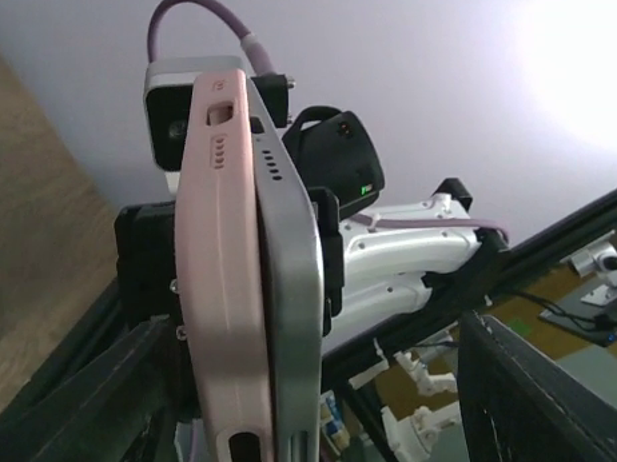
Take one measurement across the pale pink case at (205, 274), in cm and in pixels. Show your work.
Physical span: about 1.2 cm
Endpoints: (176, 277), (259, 271)
Span in pixels = sqrt((259 - 176)^2 + (277 - 271)^2) = 83 px
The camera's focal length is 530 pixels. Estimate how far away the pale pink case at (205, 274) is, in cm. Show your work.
Distance = focal length * physical span / span in pixels = 530 * 1.2 / 83 = 7.7 cm
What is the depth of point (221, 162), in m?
0.090
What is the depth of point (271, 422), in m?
0.091
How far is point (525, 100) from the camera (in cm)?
78.5
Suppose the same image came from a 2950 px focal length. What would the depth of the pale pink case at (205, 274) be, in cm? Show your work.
Distance = focal length * physical span / span in pixels = 2950 * 1.2 / 83 = 42.7 cm
